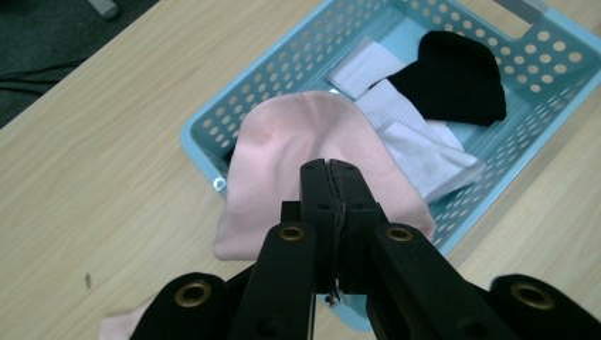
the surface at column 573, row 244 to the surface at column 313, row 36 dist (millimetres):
313
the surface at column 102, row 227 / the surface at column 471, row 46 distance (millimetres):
426
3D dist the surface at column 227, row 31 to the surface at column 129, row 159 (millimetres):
189
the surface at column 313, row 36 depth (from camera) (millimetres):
293
